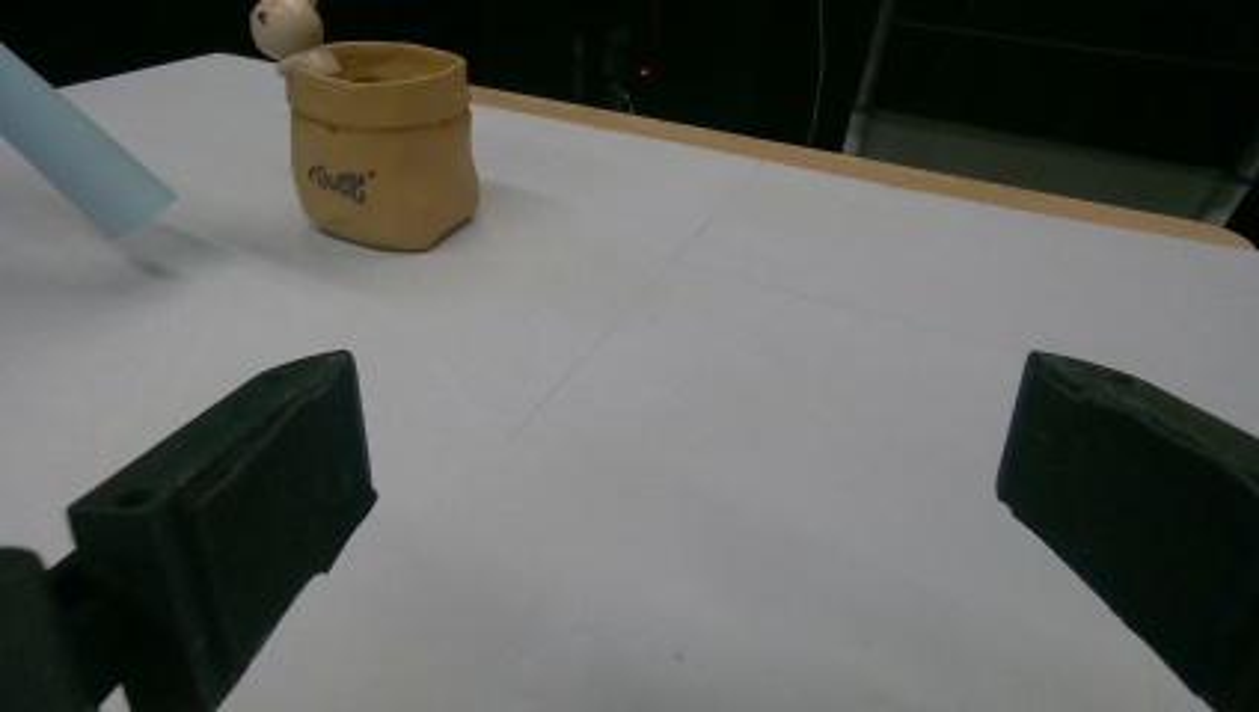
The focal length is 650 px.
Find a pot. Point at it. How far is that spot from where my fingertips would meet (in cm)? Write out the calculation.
Where the fingertips would meet: at (679, 393), depth ≈ 11.2 cm
Pot: at (384, 140), depth ≈ 26.8 cm
Ahead = object depth − fingertip depth = 26.8 − 11.2 = 15.6 cm
Right of the fingertips ≈ -11.0 cm
Down from the fingertips ≈ -9.6 cm
Straight-line distance = √(ahead² + right² + down²) = √(15.6² + (-11.0)² + (-9.6)²) = 21.4 cm
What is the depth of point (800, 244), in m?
0.320
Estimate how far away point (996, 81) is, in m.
1.404
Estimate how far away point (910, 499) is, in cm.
19.0
